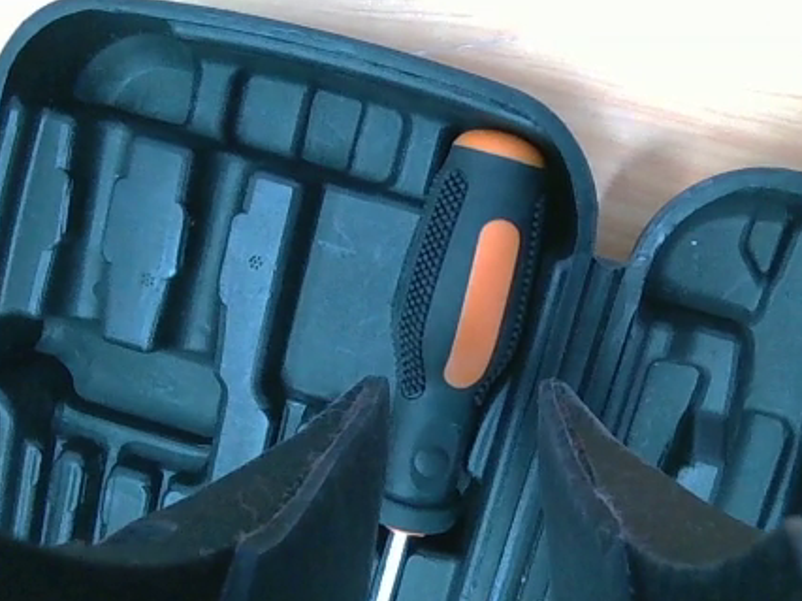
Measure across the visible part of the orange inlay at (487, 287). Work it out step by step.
Physical size ~ 3.9 cm
Edges: (463, 387), (505, 219)
Size in the image = sqrt((505 - 463)**2 + (387 - 219)**2) = 173 px
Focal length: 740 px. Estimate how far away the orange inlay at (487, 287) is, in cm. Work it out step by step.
Distance = focal length * physical size / size in the image = 740 * 3.9 / 173 = 16.7 cm
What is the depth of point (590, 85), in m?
0.187
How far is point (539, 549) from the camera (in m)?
0.179
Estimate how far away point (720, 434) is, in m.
0.182
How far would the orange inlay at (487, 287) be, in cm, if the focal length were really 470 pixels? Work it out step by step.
Distance = focal length * physical size / size in the image = 470 * 3.9 / 173 = 10.6 cm
